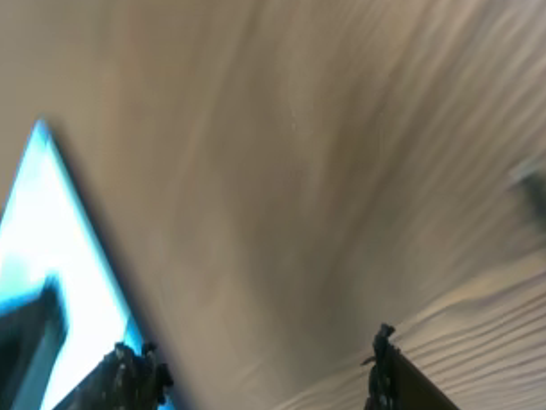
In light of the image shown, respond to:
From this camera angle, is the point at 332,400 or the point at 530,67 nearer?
the point at 530,67

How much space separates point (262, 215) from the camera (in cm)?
45.2

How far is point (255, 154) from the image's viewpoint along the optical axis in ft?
1.398

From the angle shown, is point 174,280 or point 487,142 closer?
point 487,142

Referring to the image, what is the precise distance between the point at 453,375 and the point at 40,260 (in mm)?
254

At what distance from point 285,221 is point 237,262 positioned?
10.3 centimetres

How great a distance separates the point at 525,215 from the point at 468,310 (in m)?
0.074

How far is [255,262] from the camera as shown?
48.6 centimetres

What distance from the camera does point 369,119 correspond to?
0.322m

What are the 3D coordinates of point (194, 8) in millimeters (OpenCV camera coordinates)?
(-58, -144, 416)

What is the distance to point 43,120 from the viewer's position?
618 mm

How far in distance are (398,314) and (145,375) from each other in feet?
0.985

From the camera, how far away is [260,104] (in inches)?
15.62

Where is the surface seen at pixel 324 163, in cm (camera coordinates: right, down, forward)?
(3.3, -2.6, 36.9)

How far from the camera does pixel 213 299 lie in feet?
1.907

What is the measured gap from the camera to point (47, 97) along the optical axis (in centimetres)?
59.0

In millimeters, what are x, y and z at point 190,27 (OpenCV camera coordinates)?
(-62, -134, 430)

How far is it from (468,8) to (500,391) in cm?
20.6

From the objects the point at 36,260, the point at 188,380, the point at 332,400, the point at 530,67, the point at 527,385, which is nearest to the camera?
the point at 36,260

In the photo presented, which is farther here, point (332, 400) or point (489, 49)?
point (332, 400)

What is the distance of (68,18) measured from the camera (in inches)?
20.16

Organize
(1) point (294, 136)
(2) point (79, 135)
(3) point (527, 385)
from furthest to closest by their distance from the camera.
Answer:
(2) point (79, 135), (1) point (294, 136), (3) point (527, 385)

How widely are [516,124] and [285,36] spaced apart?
15.4cm
